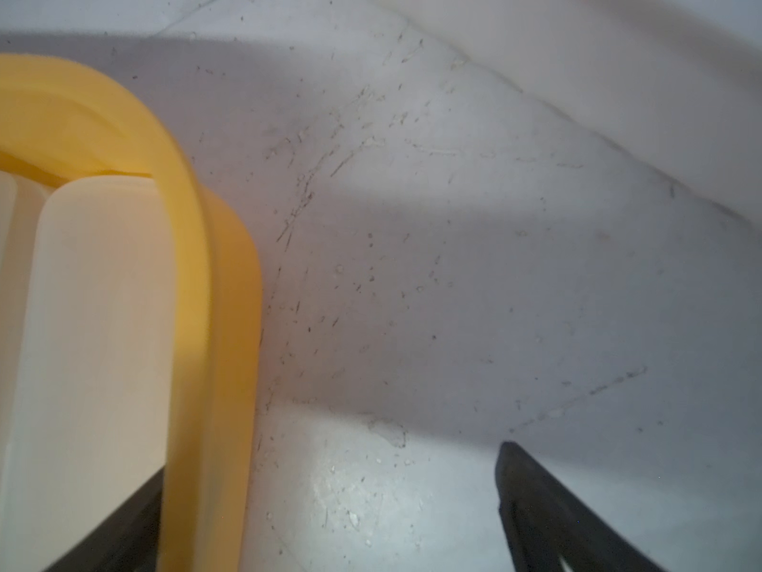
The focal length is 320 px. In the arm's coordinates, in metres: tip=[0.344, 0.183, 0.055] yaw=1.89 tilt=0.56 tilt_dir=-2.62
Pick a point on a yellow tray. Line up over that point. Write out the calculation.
Yellow tray: at (35, 116)
Spot straight below the gripper: (359, 418)
Error right in the image ≈ -0.086 m
Error up in the image ≈ 0.093 m
Image right, in the arm's axes = (cos(yaw), sin(yaw)) = (cos(1.89), sin(1.89)) = (-0.314, 0.949)
Image up, in the arm's axes = (-sin(yaw), cos(yaw)) = (-0.949, -0.314)
Move = error right × image right + error up × image up = -0.086 × (-0.314, 0.949) + 0.093 × (-0.949, -0.314) = (-0.061, -0.111) m
Goal = tip + move = (0.344, 0.183) + (-0.061, -0.111) = (0.283, 0.072) m
Length of the move = √((-0.061)² + (-0.111)²) = 0.127 m
Already lined up (within 0.02 m)? 0.127 ≥ 0.02, so no
